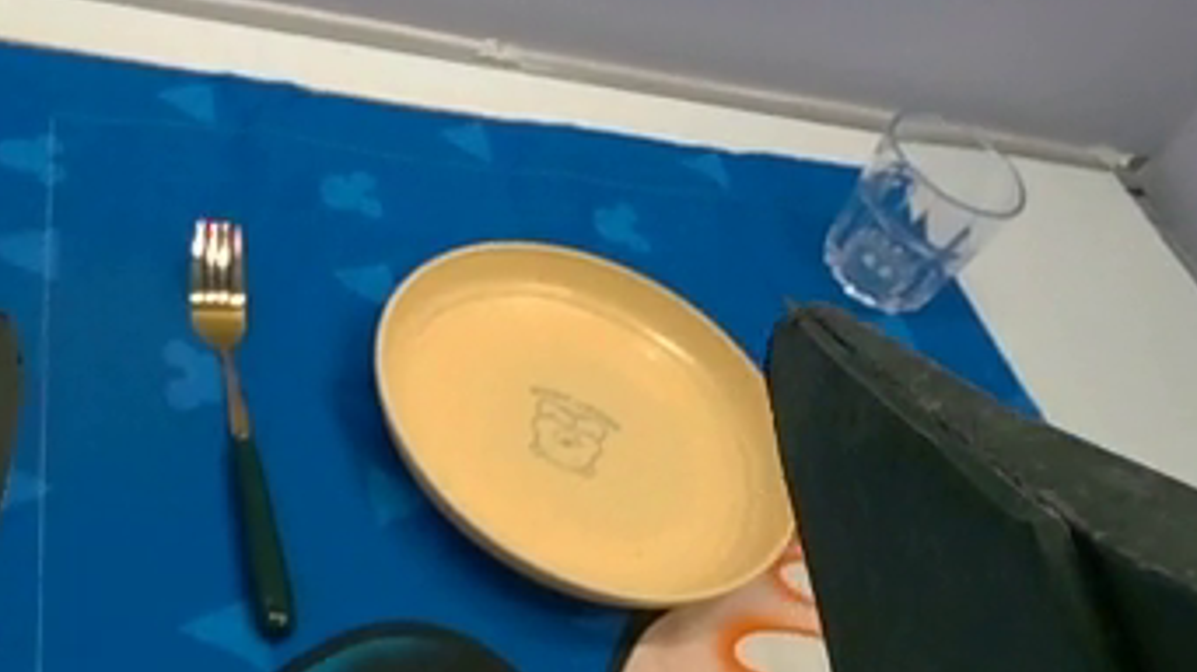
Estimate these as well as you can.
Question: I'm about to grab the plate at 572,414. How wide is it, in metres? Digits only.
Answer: 0.196

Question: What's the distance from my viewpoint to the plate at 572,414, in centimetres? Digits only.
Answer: 61.5

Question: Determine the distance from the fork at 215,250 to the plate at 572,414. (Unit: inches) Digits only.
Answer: 6.9

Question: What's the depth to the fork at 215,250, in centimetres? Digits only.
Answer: 61.0

